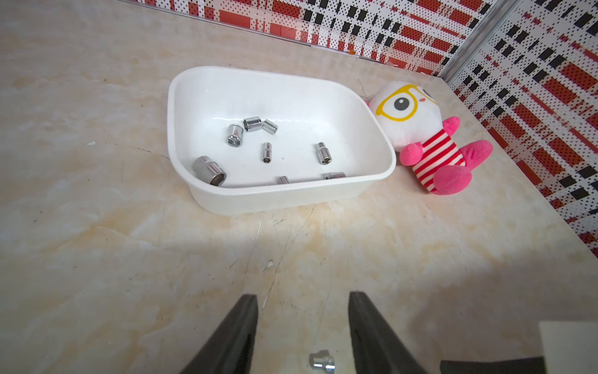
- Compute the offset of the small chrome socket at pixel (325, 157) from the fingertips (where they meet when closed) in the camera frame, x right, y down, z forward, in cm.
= 3.3, -8.6, 20.1
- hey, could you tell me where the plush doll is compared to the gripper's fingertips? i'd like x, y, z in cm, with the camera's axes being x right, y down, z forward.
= 15.4, -16.0, 22.2
